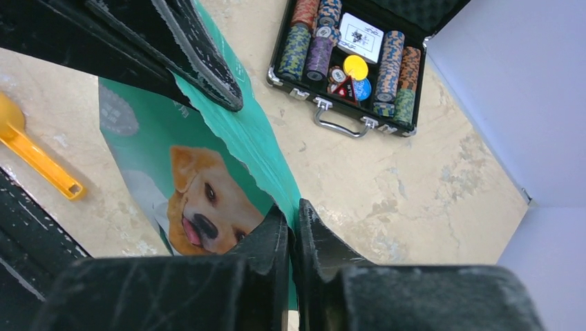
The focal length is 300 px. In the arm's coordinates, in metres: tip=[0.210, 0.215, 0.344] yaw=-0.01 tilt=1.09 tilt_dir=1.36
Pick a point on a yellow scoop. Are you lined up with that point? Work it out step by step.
Yellow scoop: at (15, 139)
Spot straight below the gripper: (215, 236)
Offset right in the picture: about -0.254 m
Offset up in the picture: about 0.115 m
Picture right, in the arm's axes = (cos(yaw), sin(yaw)) = (cos(-0.01), sin(-0.01)) = (1.000, -0.010)
Picture up, in the arm's axes = (-sin(yaw), cos(yaw)) = (0.010, 1.000)
Move = offset right * picture right + offset up * picture up = -0.254 * (1.000, -0.010) + 0.115 * (0.010, 1.000) = (-0.253, 0.118) m
Target = tip + move = (0.210, 0.215) + (-0.253, 0.118) = (-0.043, 0.333) m
Distance to move = sqrt((-0.253)^2 + 0.118^2) = 0.279 m
Lined up (within 0.02 m)? 0.279 >= 0.02, so no
